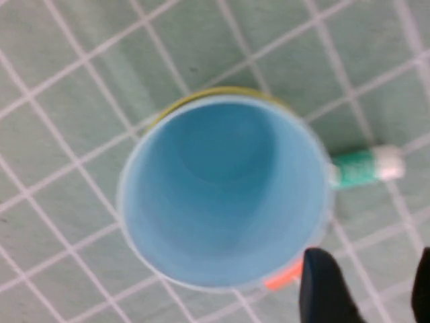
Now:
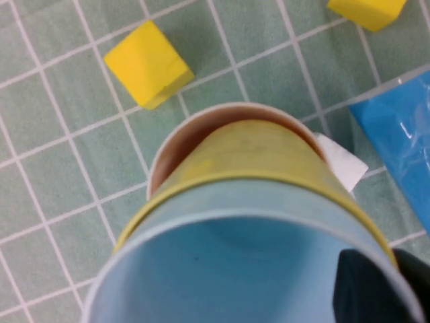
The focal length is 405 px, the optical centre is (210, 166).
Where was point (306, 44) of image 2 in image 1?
out of view
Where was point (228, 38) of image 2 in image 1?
out of view
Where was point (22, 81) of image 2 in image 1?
out of view
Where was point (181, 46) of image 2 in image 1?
out of view
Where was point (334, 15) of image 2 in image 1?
out of view
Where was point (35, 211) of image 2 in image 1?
out of view
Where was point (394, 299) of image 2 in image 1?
on the gripper
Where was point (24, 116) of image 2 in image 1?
out of view
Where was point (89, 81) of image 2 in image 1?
out of view
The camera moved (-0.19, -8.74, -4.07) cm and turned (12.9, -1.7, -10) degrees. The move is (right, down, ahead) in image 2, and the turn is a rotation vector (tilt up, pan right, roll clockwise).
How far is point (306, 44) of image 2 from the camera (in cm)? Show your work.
Match in image 1: out of view, so can't triangulate
Depth by eye ≈ 27.5 cm
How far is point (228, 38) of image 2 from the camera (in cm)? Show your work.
Match in image 1: out of view, so can't triangulate
Depth by eye ≈ 27.8 cm
